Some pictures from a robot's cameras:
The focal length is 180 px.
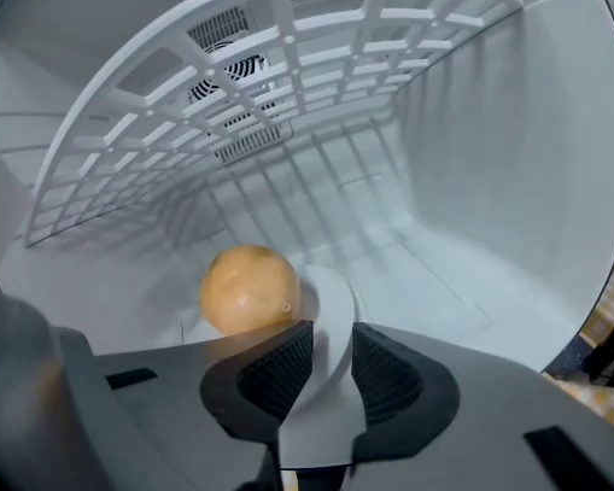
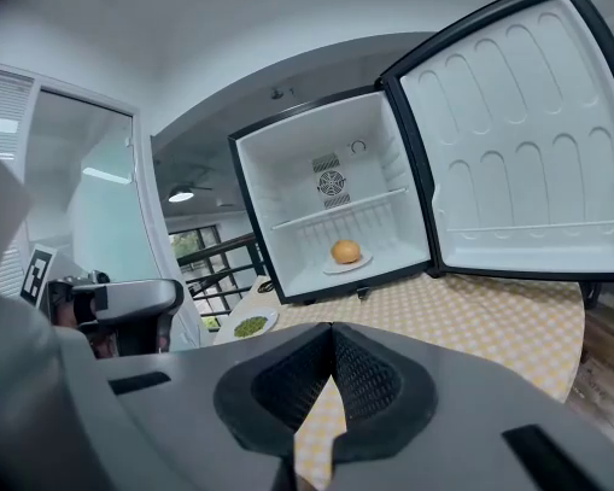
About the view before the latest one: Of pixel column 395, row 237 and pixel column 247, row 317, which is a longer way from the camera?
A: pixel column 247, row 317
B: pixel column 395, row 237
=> B
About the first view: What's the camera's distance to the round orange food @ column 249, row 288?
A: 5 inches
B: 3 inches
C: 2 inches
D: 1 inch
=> A
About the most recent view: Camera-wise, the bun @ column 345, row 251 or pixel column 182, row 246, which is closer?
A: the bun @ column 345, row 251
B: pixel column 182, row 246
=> A
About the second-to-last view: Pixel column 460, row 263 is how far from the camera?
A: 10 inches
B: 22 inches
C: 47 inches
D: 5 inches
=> D
